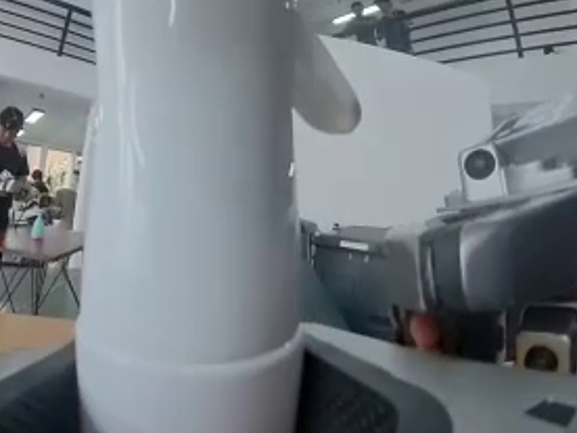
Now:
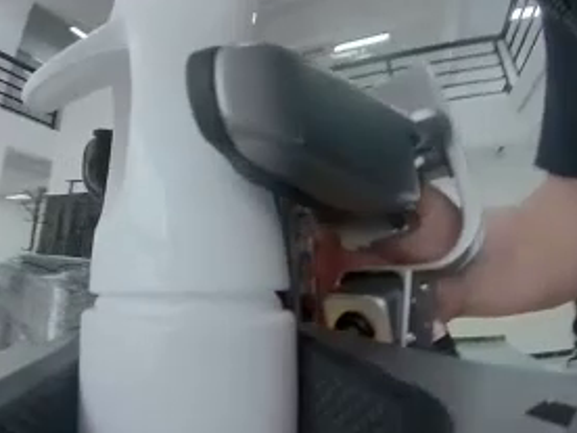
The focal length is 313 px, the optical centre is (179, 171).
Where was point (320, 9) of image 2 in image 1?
out of view
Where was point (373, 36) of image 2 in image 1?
out of view
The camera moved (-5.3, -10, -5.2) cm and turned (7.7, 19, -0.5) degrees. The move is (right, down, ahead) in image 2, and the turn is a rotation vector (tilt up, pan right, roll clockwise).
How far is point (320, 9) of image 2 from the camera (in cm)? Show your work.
In image 1: out of view, so can't triangulate
Estimated depth ≈ 779.5 cm
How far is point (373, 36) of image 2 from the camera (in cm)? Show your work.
In image 1: out of view, so can't triangulate
Estimated depth ≈ 817.0 cm
